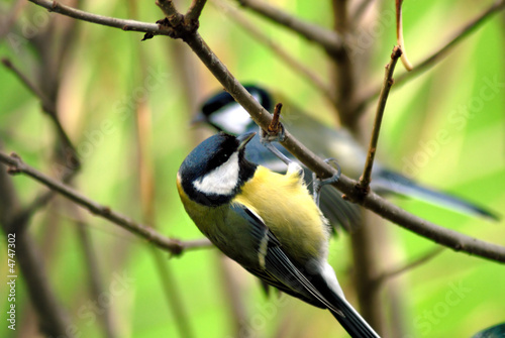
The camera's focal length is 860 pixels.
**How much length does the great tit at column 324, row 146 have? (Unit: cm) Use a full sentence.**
The longest visible dimension of the great tit at column 324, row 146 is 13.0 centimeters.

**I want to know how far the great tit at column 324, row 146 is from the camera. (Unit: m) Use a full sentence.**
Seen from the camera, the great tit at column 324, row 146 lies at a depth of 0.357 meters.

